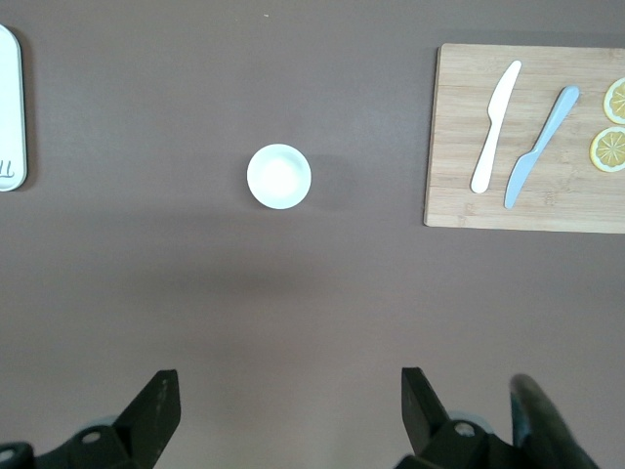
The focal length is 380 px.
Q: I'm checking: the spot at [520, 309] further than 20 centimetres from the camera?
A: yes
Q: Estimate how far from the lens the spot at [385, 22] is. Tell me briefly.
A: About 49.0 centimetres from the camera.
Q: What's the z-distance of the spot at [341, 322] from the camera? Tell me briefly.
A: Its depth is about 56.2 centimetres.
